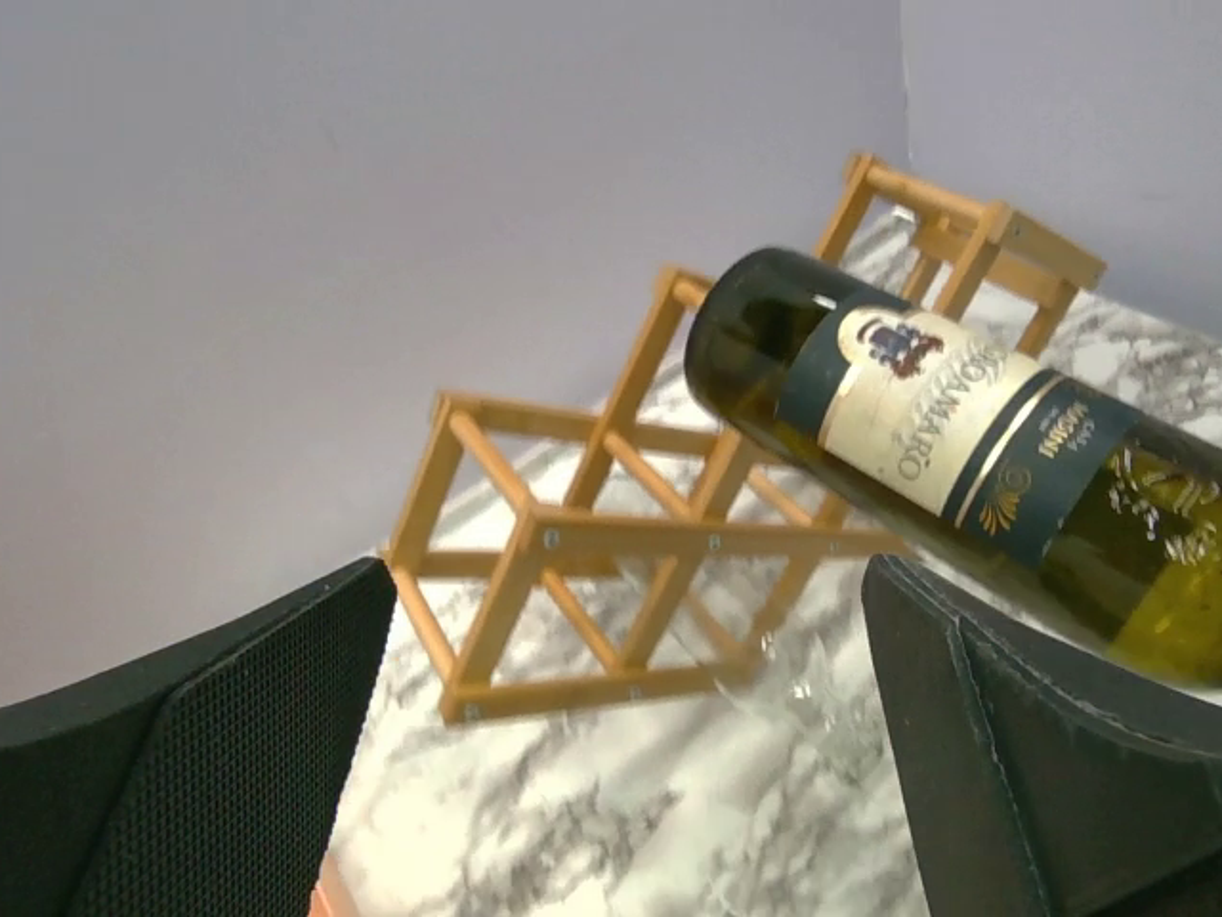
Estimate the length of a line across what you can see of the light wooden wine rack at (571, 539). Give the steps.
True size: about 19.8 cm
Edges: (547, 406), (704, 690)
Size in the image = sqrt((704 - 547)^2 + (690 - 406)^2) = 325 px
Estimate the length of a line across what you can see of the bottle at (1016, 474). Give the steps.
True size: about 6.6 cm
Edges: (971, 571), (1064, 375)
Size in the image = sqrt((1064 - 971)^2 + (571 - 375)^2) = 217 px
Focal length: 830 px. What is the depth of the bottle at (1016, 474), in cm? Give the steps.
Depth = focal length * true size / size in the image = 830 * 6.6 / 217 = 25.2 cm
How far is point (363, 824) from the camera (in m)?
0.558
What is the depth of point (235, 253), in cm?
55.7
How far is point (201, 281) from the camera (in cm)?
55.4
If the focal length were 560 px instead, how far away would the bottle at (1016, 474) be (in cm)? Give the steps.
Depth = focal length * true size / size in the image = 560 * 6.6 / 217 = 17.0 cm
